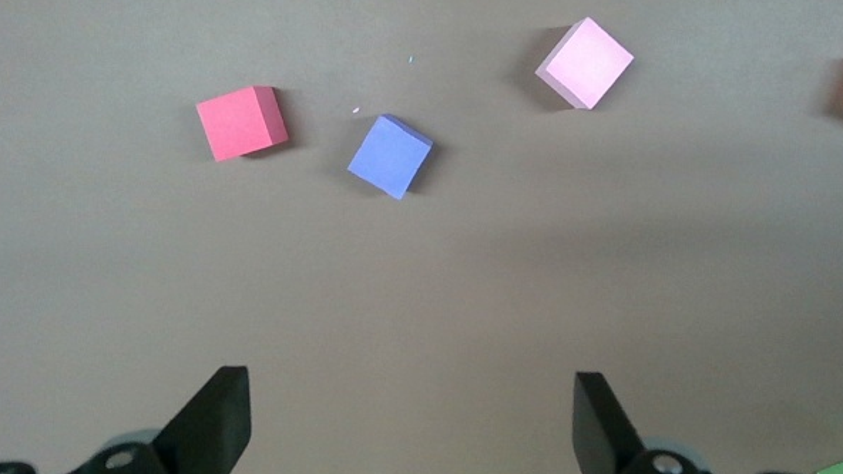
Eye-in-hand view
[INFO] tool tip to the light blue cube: 0.385 m
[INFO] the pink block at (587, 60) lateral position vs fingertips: 0.143 m right
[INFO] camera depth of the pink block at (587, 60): 0.525 m
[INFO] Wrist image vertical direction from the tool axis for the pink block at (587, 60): Up
